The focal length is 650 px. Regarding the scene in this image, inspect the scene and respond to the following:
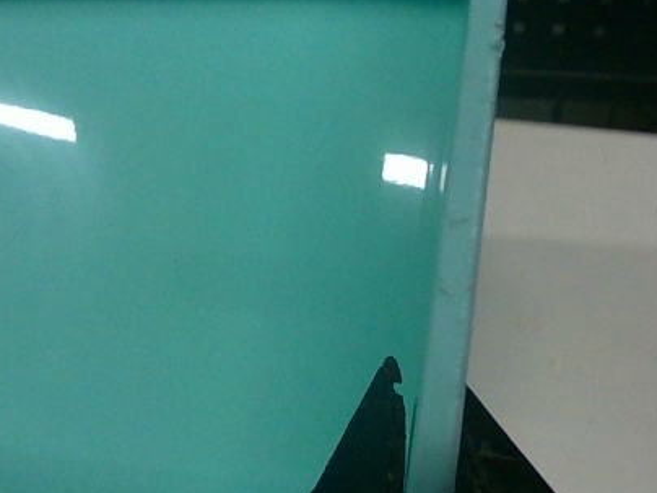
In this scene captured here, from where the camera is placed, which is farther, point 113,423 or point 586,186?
point 586,186

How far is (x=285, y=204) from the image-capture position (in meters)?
0.18

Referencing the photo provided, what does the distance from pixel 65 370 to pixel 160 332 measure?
0.03 meters

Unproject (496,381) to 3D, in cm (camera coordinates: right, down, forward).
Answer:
(7.1, 5.7, 27.1)

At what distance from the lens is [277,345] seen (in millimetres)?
171

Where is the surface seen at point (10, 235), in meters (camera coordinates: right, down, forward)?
(-0.093, -0.003, 0.194)

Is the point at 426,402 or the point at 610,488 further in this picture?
the point at 610,488

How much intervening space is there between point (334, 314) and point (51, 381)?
0.265 feet

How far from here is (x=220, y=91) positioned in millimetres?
188

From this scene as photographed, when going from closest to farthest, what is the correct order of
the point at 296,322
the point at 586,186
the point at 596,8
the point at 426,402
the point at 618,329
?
the point at 426,402
the point at 296,322
the point at 618,329
the point at 586,186
the point at 596,8

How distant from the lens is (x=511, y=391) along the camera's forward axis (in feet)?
0.88

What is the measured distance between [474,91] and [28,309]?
15.7 centimetres

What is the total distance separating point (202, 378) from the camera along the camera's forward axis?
0.17m

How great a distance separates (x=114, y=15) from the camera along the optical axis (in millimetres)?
198

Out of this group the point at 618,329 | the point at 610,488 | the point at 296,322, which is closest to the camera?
the point at 296,322

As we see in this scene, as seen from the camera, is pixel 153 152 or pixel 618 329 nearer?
pixel 153 152

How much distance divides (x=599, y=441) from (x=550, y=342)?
0.04 meters

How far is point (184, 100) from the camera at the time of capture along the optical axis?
19.0 cm

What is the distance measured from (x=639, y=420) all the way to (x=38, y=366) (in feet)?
0.72

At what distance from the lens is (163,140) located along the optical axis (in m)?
0.19

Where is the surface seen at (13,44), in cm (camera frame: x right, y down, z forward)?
(-9.7, -6.3, 20.5)

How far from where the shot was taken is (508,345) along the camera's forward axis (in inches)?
10.94

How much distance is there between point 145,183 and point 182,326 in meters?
0.04
